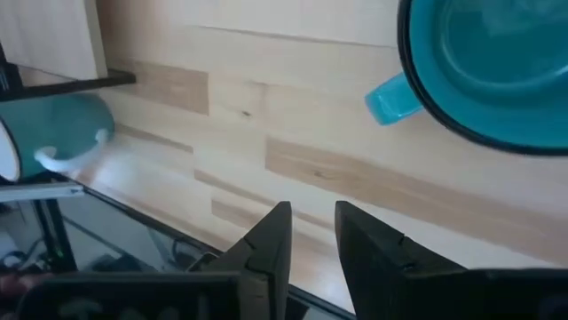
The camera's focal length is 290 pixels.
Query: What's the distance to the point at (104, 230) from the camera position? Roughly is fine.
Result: It's about 52 cm away.
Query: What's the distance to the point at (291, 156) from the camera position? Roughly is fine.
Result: It's about 29 cm away.
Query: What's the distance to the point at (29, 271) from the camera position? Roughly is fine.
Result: It's about 60 cm away.
